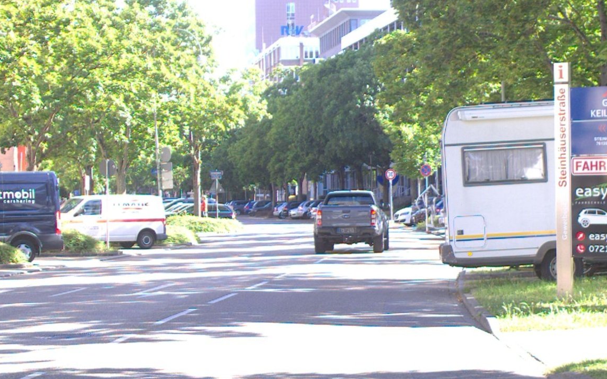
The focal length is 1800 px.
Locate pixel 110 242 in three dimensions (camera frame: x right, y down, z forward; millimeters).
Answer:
(-6102, 1648, 57067)

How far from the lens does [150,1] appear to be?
7129 cm

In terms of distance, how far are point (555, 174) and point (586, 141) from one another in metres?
4.74

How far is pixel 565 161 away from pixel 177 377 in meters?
13.8

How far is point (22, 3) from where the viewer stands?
45614mm

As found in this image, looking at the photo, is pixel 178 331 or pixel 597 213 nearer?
pixel 178 331

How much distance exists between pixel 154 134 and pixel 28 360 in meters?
54.1

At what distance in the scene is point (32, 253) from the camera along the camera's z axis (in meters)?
46.3

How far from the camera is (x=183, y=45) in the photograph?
224ft

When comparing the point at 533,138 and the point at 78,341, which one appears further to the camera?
the point at 533,138

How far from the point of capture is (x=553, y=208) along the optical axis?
2860 centimetres

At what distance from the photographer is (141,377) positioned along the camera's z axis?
15911 mm

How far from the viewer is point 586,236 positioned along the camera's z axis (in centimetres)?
2397

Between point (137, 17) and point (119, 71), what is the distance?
48.7 ft

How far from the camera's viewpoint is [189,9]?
233 ft

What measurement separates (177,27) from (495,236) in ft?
138

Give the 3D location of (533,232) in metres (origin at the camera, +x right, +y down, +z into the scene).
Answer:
(3.65, 0.68, 28.61)

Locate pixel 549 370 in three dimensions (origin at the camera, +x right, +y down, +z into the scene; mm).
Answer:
(2251, 1653, 16457)

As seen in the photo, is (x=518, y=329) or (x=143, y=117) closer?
(x=518, y=329)

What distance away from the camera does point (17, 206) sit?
47.5m

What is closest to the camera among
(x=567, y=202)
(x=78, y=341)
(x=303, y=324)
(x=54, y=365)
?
(x=54, y=365)

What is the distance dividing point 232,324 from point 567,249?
8.38m

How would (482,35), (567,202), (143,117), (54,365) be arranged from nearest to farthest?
(54,365), (567,202), (482,35), (143,117)
